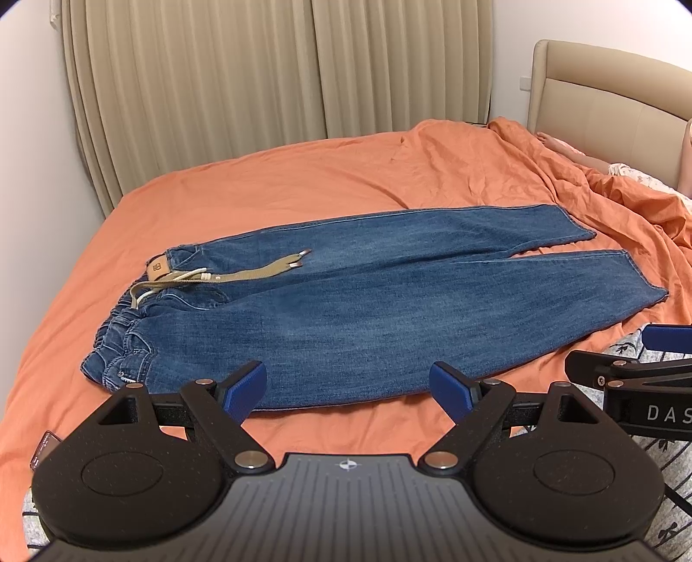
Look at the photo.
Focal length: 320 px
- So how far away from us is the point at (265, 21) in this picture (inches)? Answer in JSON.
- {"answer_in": 45.1}
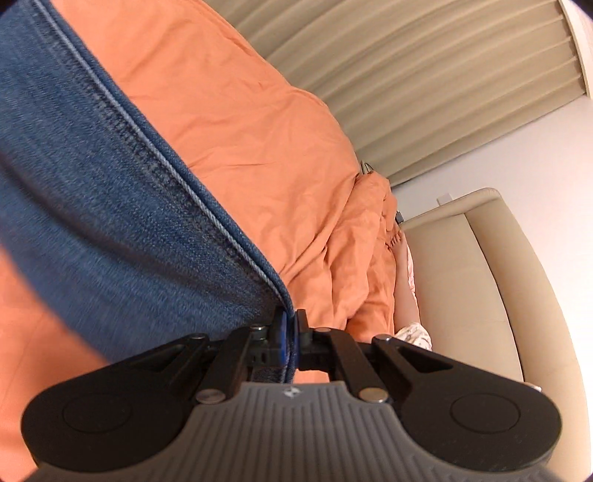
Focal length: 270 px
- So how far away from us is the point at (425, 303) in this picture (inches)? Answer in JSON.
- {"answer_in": 36.2}
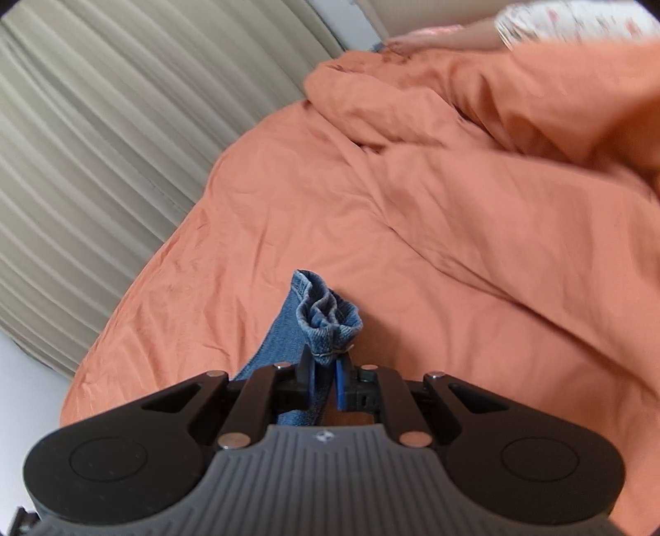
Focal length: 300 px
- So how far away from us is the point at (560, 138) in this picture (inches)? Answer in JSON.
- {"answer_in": 5.4}
